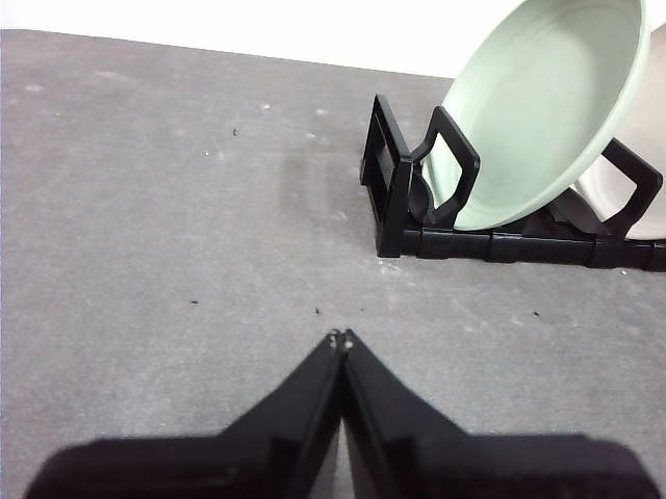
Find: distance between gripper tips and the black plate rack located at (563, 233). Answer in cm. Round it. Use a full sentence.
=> The black plate rack located at (563, 233) is located 31 cm from the end effector's fingertips.
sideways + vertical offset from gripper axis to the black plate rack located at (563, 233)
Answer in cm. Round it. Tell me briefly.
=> You'd move 18 cm right and 5 cm down.
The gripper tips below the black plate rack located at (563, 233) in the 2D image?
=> Yes.
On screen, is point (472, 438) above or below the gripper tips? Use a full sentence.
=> In the image, point (472, 438) is below the gripper tips.
